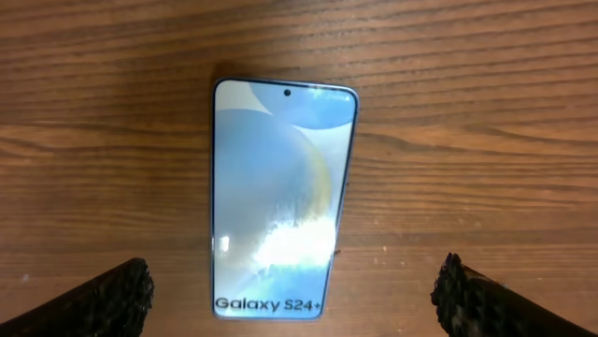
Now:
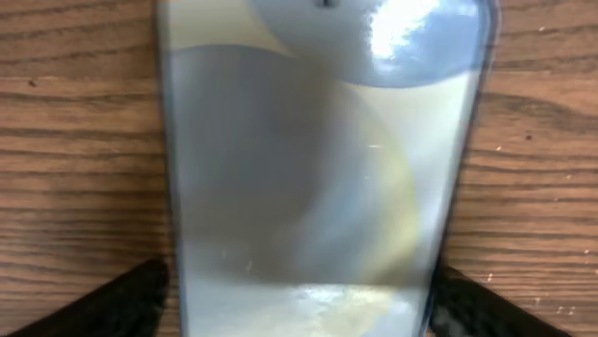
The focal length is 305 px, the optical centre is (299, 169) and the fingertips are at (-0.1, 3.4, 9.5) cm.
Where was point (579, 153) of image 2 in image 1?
[412, 160]
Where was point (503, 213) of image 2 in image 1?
[379, 189]
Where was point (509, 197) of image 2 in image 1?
[382, 181]
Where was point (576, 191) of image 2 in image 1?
[413, 178]
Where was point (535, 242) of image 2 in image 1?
[396, 203]
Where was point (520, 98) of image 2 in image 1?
[383, 136]
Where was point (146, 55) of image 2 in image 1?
[204, 113]
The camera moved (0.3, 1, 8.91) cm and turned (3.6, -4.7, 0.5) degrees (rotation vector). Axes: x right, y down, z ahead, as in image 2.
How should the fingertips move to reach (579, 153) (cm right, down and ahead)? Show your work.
Same point in image 1: (412, 160)
Lens distortion: small
Without the rotation = (412, 160) rotated by (-3.6, 4.7, -0.5) degrees = (441, 178)
Shift in x = 441 - 579 = -138 px
Pixels from centre = 441 - 299 = 142 px
Depth = (focal length · move right - pixels from centre · move ahead) / shift = (305 · 0.3 - 142 · 8.91) / (-138) = (91.5 - 1265.22) / (-138) = -1173.72 / (-138) = 8.5 cm
Right of the camera ≈ 8.0 cm
Down from the camera ≈ -0.5 cm
Offset = (right, down, depth) - fingertips = (8.0, -0.5, 8.5) - (-0.1, 3.4, 9.5) = (8.1, -3.9, -1.0) cm
Is that point where the fingertips would close? no
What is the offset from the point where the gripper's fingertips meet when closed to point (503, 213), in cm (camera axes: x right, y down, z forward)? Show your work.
Same point in image 1: (379, 189)
Lens distortion: small
Without the rotation = (379, 189) rotated by (-3.6, 4.7, -0.5) degrees = (407, 208)
Shift in x = 407 - 503 = -96 px
Pixels from centre = 407 - 299 = 108 px
Depth = (focal length · move right - pixels from centre · move ahead) / shift = (305 · 0.3 - 108 · 8.91) / (-96) = (91.5 - 962.28) / (-96) = -870.78 / (-96) = 9.1 cm
Right of the camera = (x - centre x) · depth / focal length = (503 - 299) · 9.1 / 305 = 6.1 cm
Down from the camera = (y - centre y) · depth / focal length = (213 - 169) · 9.1 / 305 = 1.3 cm
Offset = (right, down, depth) - fingertips = (6.1, 1.3, 9.1) - (-0.1, 3.4, 9.5) = (6.2, -2.1, -0.4) cm
Is that point where the fingertips would close? no
